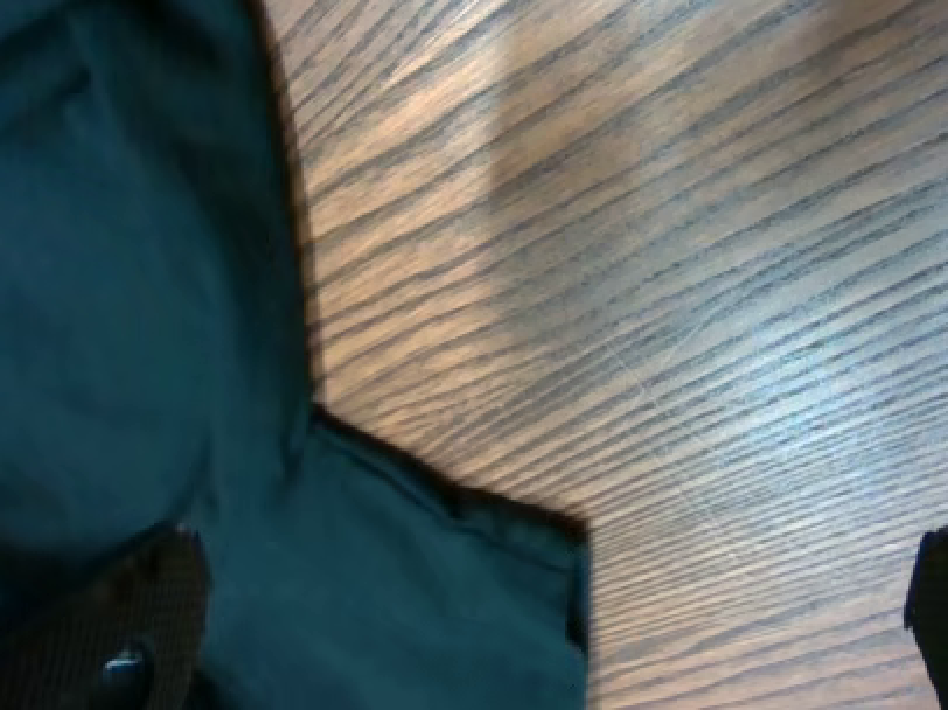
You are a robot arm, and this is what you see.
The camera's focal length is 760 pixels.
The fabric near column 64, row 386: how far in front of the fingers, along the direction the hand points in centimeters?
Answer: 10.6
Figure out whether the fabric lies left or right of the hand.
Answer: left
